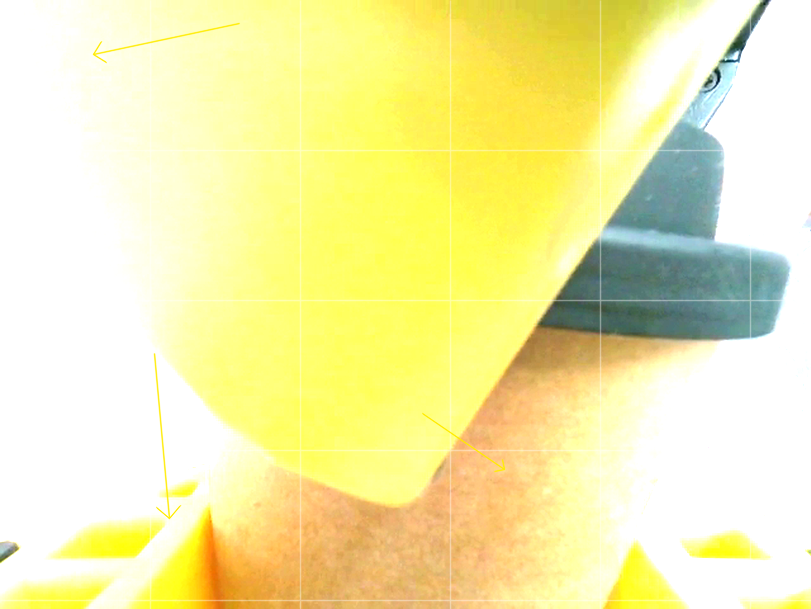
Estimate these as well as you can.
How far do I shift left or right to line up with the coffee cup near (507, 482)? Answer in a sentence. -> To be in line with the coffee cup near (507, 482), the fingertips should slide 1.0 centimetres to the right.
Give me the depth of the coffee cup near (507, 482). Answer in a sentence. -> The image puts the coffee cup near (507, 482) at a depth of 4.8 centimetres.
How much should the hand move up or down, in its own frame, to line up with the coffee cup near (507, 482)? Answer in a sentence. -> In tool coordinates, the vertical delta from the gripper's pointing axis to the coffee cup near (507, 482) is 3.6 centimetres up.
